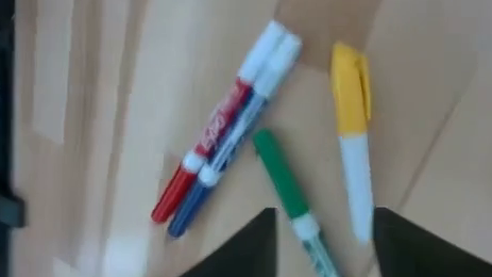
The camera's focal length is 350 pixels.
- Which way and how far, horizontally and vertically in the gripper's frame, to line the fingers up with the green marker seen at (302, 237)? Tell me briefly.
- Go 0.006 m left and 0.039 m down.
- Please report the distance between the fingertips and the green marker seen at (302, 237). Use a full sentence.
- The distance from the fingertips to the green marker seen at (302, 237) is 0.063 m.
